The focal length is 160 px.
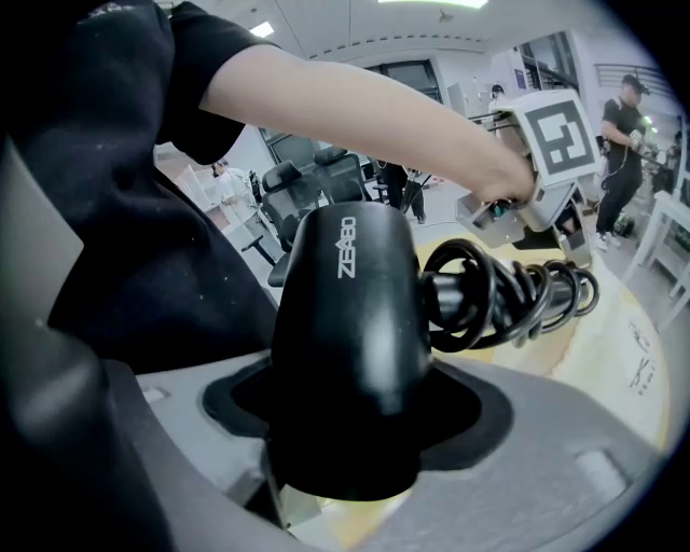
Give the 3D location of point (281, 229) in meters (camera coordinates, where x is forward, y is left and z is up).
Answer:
(1.370, 0.593, 0.371)

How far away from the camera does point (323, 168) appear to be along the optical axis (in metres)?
1.51

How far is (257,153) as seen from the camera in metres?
2.63

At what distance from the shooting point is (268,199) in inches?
49.28

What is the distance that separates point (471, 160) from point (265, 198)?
1.50 meters

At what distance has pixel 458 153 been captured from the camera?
10.8 cm

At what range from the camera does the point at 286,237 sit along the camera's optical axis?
139.6cm

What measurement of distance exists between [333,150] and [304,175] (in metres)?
0.53

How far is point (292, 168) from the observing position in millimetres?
1150

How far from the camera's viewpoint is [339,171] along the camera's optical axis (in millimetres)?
1536

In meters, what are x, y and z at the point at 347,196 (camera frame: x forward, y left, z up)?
(1.704, 0.007, 0.816)

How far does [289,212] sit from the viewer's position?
133.8 cm

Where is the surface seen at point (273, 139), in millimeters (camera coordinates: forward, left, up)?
(2608, 1527, 2667)

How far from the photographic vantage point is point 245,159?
2.64 meters
